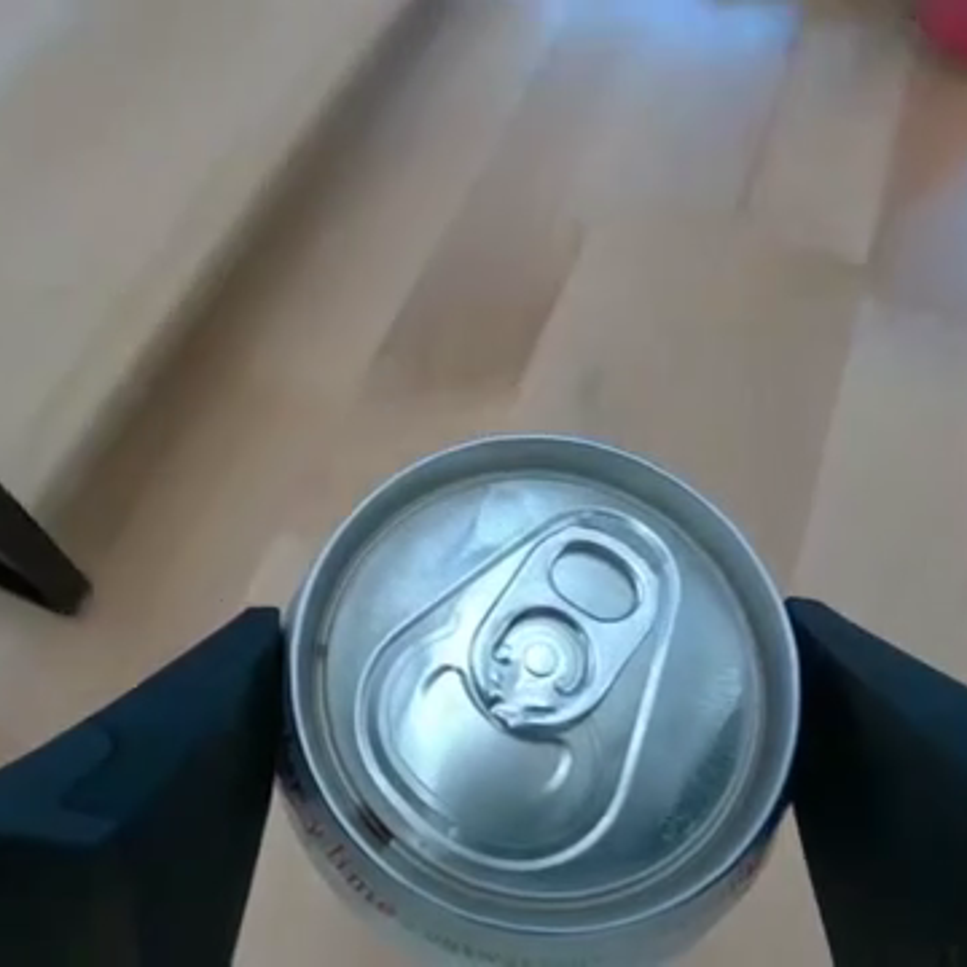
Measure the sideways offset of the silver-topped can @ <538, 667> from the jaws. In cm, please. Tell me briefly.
For the silver-topped can @ <538, 667>: 0.4 centimeters right.
